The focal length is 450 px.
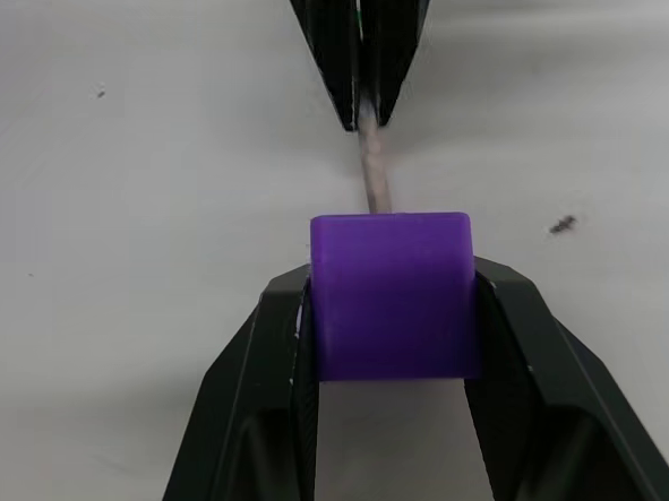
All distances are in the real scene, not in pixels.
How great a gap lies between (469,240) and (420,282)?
12 mm

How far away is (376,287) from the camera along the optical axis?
76 millimetres

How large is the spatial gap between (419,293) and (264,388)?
3.0cm

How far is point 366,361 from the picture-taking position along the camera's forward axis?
0.240 feet

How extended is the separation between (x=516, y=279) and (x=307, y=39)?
6.0cm

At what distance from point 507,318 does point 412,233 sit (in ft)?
0.068

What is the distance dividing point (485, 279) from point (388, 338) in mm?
19

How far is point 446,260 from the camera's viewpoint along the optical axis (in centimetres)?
7.6

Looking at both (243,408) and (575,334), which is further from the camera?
(575,334)

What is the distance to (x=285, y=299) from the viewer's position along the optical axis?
7.7 cm

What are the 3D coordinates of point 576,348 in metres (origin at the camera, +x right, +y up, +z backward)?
(0.035, -0.014, -0.063)

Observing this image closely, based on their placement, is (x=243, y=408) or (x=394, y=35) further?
(x=394, y=35)

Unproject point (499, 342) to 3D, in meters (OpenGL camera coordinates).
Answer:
(0.025, -0.014, -0.067)

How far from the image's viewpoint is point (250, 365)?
0.211 ft

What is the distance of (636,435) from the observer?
0.184ft

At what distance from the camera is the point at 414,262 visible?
0.249ft

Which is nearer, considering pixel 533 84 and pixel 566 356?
pixel 566 356

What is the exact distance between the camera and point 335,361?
7.4 centimetres

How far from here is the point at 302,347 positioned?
0.070m

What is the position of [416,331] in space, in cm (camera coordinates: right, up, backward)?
(1.4, -1.4, -7.4)
